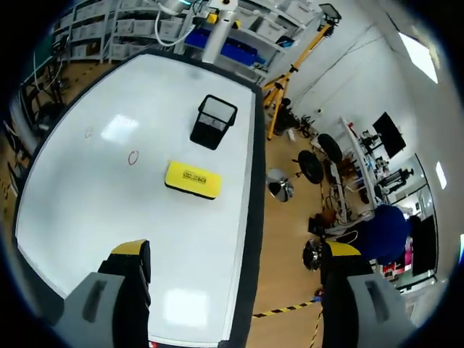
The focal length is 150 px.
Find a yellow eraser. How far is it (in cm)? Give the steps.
Pixel: (185, 177)
Opposite edges: (166, 172), (219, 188)
Span in the image = √((219 − 166)² + (188 − 172)²) = 55 px
Physical span ≈ 10.9 cm
Distance = focal length × physical span / span in the image = 150 × 10.9 / 55 = 29.7 cm
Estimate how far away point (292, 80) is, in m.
1.98
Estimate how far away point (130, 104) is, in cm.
31.3
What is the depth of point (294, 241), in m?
1.35
